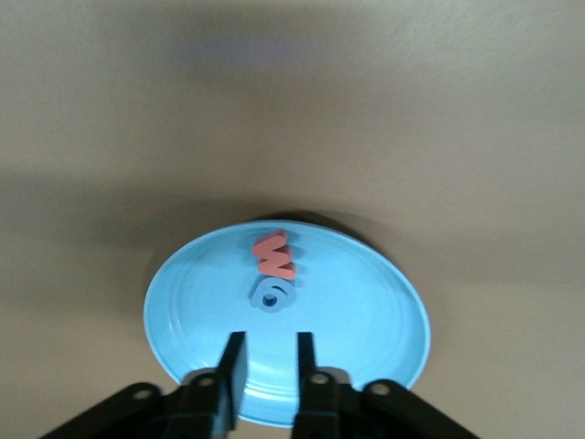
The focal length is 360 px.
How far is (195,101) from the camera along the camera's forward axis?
0.19m

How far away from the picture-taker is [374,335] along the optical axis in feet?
0.85

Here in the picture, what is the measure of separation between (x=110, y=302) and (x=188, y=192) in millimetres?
125

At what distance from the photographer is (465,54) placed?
6.69 inches

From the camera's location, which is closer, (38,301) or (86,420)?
(86,420)

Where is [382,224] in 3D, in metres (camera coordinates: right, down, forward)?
(0.054, 0.002, 0.219)

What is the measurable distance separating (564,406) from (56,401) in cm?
46.3

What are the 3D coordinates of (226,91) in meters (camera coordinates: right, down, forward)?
(-0.037, -0.069, 0.189)

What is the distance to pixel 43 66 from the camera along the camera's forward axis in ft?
0.62

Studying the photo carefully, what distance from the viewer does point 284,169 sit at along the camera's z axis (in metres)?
0.21

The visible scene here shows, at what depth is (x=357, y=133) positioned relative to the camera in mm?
193

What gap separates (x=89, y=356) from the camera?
0.31 meters

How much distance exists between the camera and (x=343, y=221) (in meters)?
0.22

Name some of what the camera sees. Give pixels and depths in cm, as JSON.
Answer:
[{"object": "red letter", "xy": [274, 255], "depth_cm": 22.7}, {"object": "blue plate", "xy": [366, 321], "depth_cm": 25.5}]

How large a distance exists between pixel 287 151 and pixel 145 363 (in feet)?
0.76

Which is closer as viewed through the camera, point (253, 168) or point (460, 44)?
point (460, 44)

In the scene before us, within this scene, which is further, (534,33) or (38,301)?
(38,301)

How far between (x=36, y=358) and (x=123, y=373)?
81mm
